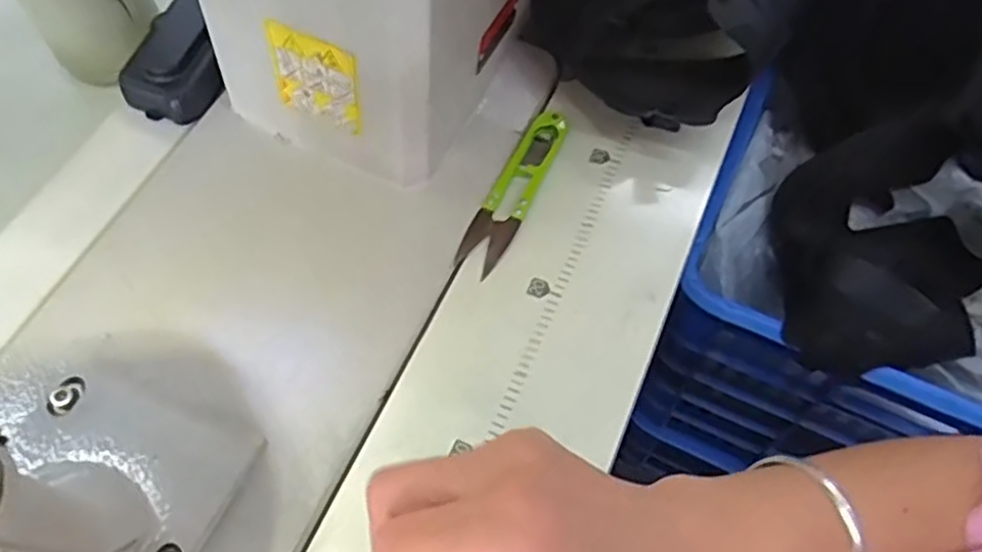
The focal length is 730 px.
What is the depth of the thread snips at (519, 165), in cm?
42.0
